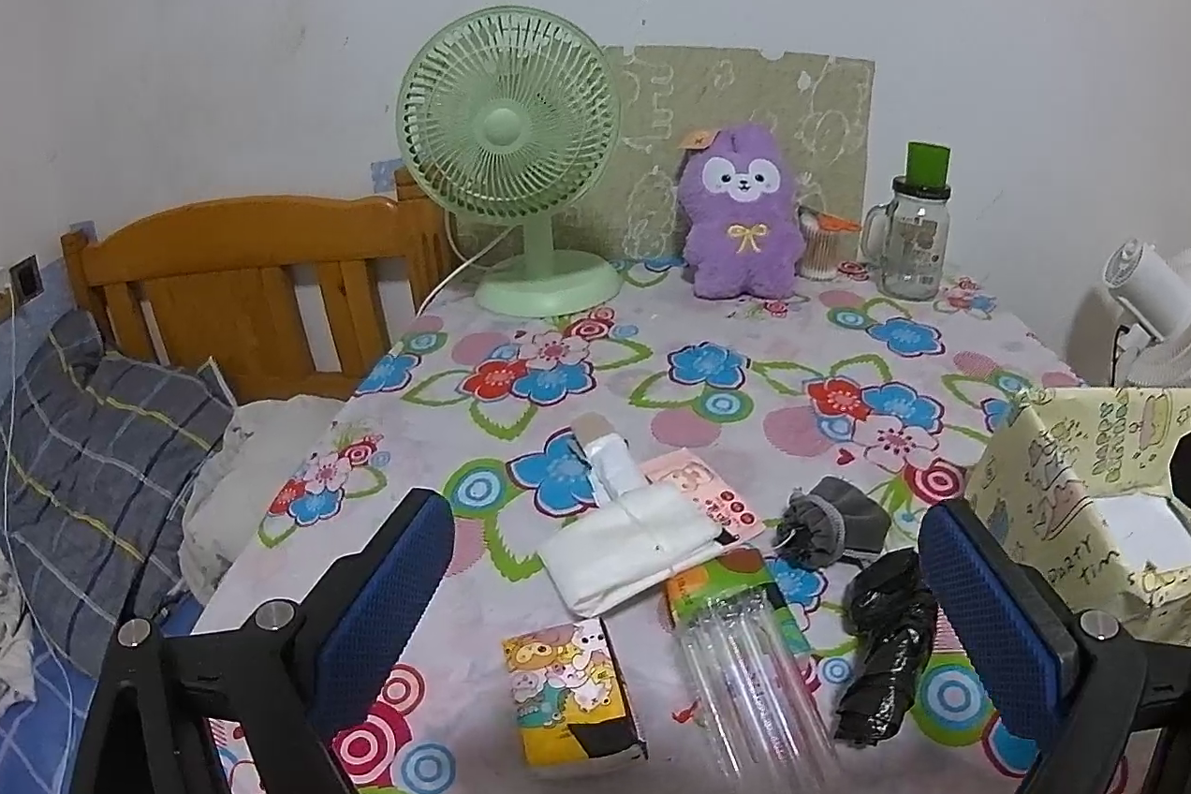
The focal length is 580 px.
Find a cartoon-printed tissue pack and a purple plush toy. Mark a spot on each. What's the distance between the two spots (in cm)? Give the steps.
Cartoon-printed tissue pack: pixel (572, 694), depth ≈ 21.2 cm
Purple plush toy: pixel (743, 216), depth ≈ 63.6 cm
Offset in the image plane ≈ 30.9 cm
Depth offset = 63.6 − 21.2 = 42.4 cm
Straight-line distance = √(offset in the image plane² + depth offset²) = √(30.9² + 42.4²) = 52.5 cm
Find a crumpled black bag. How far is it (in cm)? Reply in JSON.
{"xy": [889, 647], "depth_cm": 21.3}
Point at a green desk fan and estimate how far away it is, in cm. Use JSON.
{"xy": [514, 146], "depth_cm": 48.7}
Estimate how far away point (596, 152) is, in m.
0.527
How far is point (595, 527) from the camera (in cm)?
29.8
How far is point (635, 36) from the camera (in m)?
0.652
